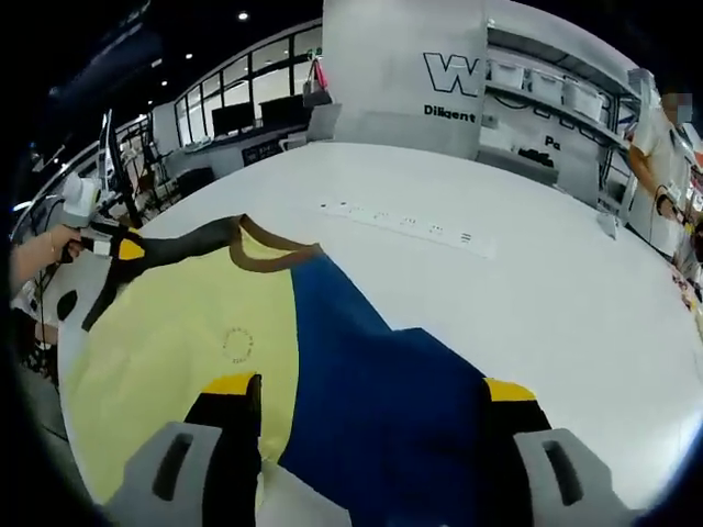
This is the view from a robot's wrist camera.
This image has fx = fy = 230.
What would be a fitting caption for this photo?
A multicoloured shirt lies on a white table in front of robotic grippers with yellow tips.
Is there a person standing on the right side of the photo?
Yes, there is.
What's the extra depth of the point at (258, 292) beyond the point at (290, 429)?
Around 0.095m, I think.
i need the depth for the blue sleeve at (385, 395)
0.141m from the camera.
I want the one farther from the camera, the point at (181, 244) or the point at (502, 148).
The point at (502, 148) sits farther back.
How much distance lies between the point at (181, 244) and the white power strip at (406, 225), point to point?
About 0.331m apart.
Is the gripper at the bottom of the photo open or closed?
The gripper is open, with its two fingers spread apart.
